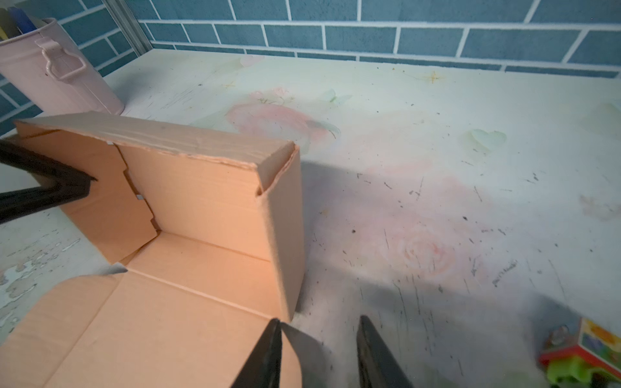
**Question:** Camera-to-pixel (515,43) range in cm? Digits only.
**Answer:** 29.7

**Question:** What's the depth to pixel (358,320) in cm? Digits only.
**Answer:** 15.2

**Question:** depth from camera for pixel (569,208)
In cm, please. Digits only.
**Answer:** 18.4

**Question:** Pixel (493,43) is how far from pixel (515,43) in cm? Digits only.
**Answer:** 2.5

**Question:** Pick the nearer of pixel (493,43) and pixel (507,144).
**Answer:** pixel (507,144)

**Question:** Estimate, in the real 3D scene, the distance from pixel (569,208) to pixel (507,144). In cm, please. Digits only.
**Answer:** 8.1

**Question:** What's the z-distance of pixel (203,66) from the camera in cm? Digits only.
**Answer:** 45.2

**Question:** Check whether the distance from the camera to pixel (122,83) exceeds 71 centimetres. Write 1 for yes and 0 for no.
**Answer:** 0

